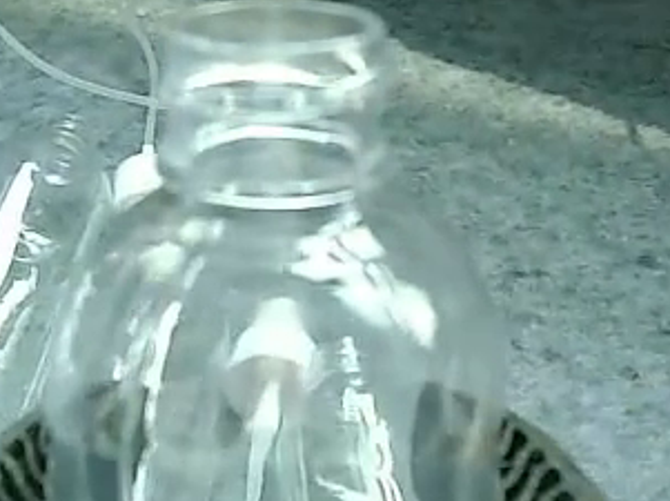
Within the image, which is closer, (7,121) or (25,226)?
(25,226)

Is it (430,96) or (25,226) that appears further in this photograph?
(430,96)

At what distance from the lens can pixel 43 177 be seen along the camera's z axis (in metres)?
0.327

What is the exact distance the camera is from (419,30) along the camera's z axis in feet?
1.297

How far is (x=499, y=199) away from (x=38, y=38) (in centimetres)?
20.3

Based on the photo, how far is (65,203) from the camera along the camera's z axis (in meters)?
0.316

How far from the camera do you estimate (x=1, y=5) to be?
42.1 cm

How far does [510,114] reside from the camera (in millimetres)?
350

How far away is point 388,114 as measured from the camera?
0.350 m

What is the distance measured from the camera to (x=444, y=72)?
371mm

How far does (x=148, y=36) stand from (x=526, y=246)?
186 mm

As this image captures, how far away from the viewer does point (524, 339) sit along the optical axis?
0.269 metres

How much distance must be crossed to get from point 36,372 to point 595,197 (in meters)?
0.174

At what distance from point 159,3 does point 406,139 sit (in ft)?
0.473

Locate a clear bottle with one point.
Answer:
[261,301]

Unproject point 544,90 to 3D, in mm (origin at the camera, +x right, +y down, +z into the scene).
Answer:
(74, -57, 360)

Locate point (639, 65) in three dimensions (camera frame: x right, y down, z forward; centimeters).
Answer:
(11.1, -6.7, 37.2)
